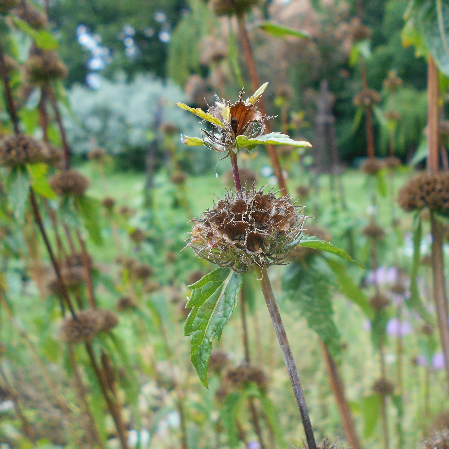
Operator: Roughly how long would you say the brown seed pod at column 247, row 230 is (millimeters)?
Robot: 40 mm
